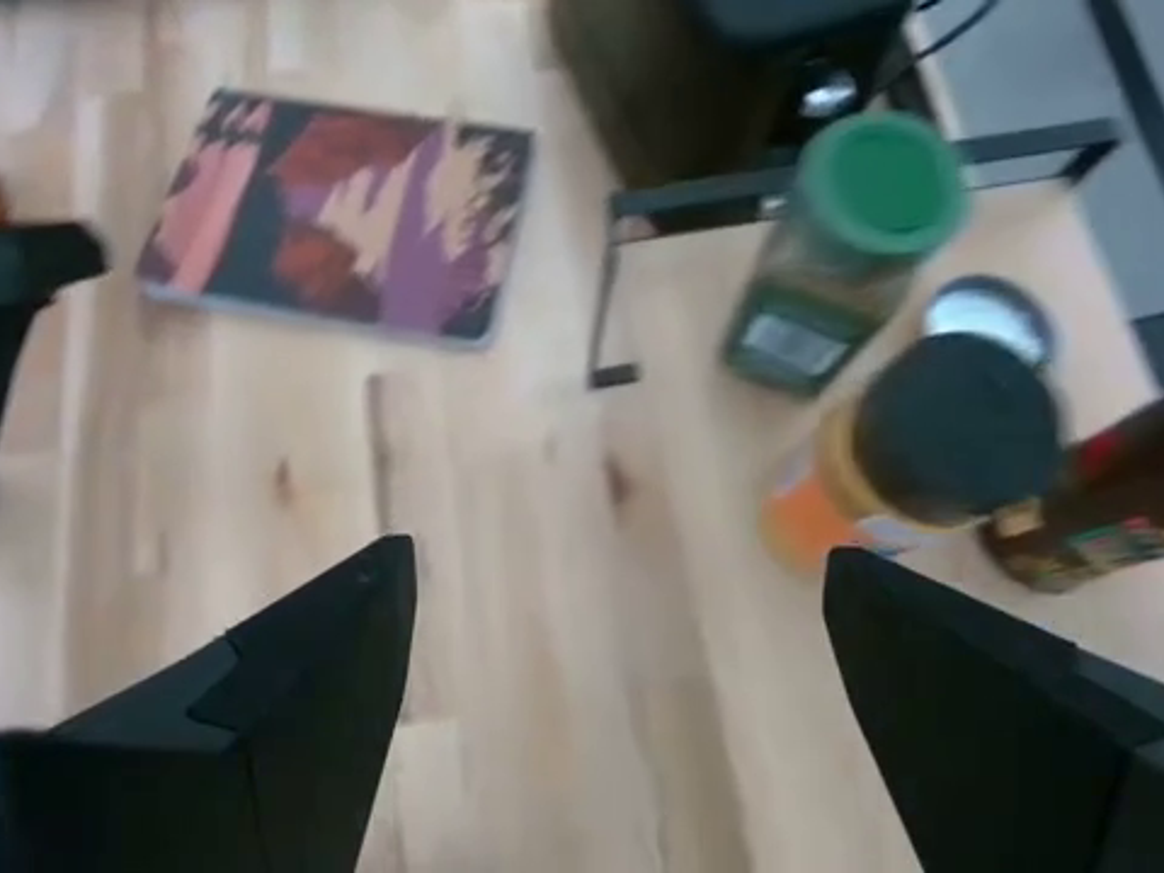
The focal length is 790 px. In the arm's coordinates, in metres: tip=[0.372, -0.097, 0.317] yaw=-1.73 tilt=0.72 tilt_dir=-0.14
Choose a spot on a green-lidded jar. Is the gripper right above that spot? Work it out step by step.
Green-lidded jar: pixel (879, 195)
Spot straight below the gripper: (582, 700)
Error right in the image ≈ 0.075 m
Error up in the image ≈ 0.114 m
Image right, in the arm's axes = (cos(yaw), sin(yaw)) = (cos(-1.73), sin(-1.73)) = (-0.159, -0.987)
Image up, in the arm's axes = (-sin(yaw), cos(yaw)) = (0.987, -0.159)
Move = error right × image right + error up × image up = 0.075 × (-0.159, -0.987) + 0.114 × (0.987, -0.159) = (0.101, -0.092) m
Target = tip + move = (0.372, -0.097) + (0.101, -0.092) = (0.473, -0.189) m
Distance to move = √(0.101² + (-0.092)²) = 0.137 m
Lined up (within 0.02 m)? 0.137 ≥ 0.02, so no
